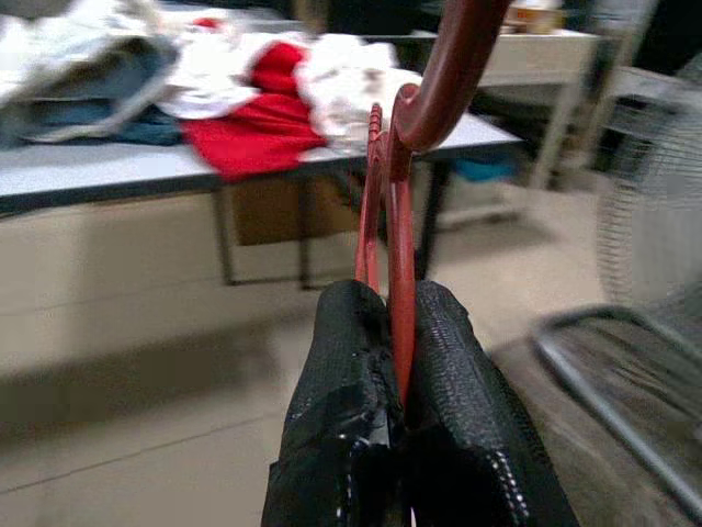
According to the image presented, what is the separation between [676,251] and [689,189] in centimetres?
7.2

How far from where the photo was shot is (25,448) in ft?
3.05

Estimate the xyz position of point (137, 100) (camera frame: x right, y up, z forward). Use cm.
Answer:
(-21.5, 16.1, 44.9)

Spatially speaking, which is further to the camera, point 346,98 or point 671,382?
point 671,382

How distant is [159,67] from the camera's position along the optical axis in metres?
0.46

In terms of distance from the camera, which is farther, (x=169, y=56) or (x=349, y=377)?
(x=169, y=56)

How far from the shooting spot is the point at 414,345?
69 millimetres

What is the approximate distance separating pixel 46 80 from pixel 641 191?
2.155 ft

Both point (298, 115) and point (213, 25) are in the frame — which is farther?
point (213, 25)

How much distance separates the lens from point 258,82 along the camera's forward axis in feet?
1.72

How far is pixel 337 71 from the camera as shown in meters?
0.48

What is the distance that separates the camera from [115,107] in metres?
0.45

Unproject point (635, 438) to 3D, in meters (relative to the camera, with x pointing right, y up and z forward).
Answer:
(0.345, -0.216, 0.532)

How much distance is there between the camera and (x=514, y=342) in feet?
2.23

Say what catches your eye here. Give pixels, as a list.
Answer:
- thin red hanger (400, 220)

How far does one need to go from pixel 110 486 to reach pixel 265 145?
2.637 feet

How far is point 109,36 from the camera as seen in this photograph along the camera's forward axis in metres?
0.41

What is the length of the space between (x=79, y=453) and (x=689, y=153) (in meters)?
1.16
